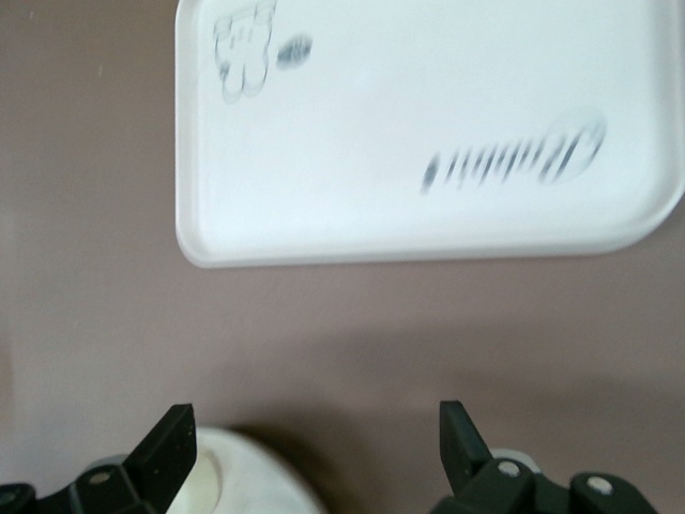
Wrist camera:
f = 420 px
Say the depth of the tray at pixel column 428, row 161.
8.9 inches

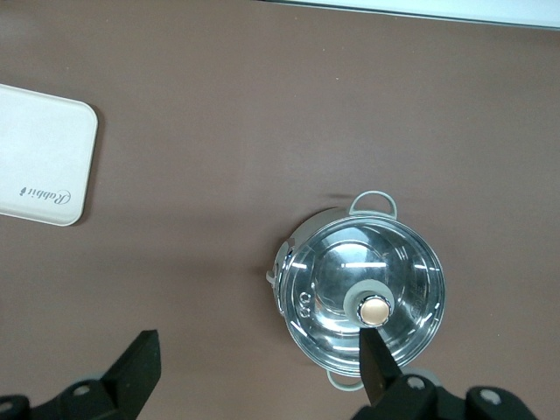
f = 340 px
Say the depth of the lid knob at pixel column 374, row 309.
17.1 inches

